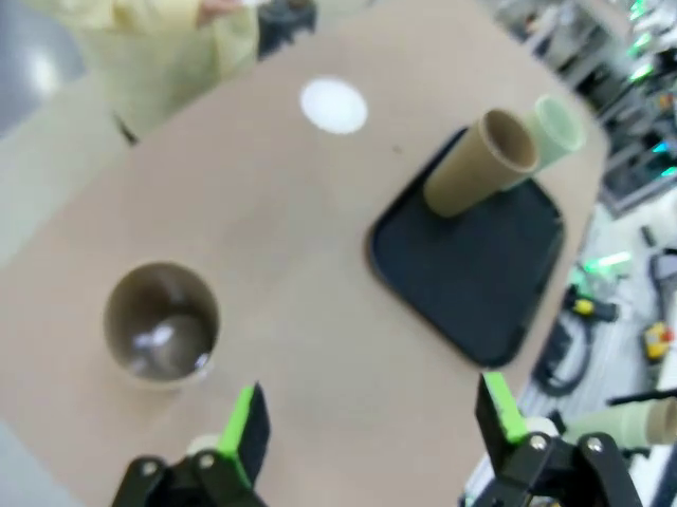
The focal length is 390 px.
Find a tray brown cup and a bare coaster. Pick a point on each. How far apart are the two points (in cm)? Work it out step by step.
Tray brown cup: at (481, 163), depth ≈ 39.8 cm
Bare coaster: at (333, 106), depth ≈ 53.2 cm
Gap across the image ≈ 20.2 cm
Depth gap = 53.2 − 39.8 = 13.4 cm
Distance = √(gap across the image² + depth gap²) = √(20.2² + 13.4²) = 24.2 cm
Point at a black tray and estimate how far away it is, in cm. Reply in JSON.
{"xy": [476, 286], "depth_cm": 50.6}
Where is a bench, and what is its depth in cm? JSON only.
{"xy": [297, 243], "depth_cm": 45.1}
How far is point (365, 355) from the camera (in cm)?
43.4
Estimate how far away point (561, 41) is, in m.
2.206
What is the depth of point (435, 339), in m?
0.466
